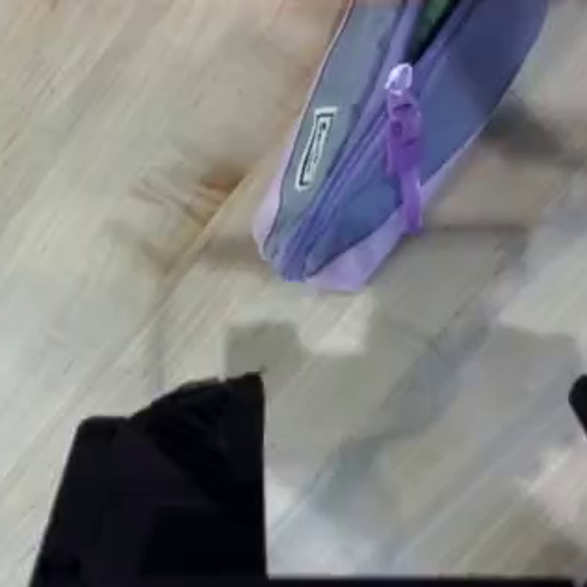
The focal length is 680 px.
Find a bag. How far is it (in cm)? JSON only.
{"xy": [422, 64], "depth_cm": 27.3}
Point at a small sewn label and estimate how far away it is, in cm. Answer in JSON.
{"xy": [327, 112], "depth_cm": 29.8}
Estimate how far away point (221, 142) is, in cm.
37.7
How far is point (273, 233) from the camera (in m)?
0.330
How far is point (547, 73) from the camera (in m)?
0.357
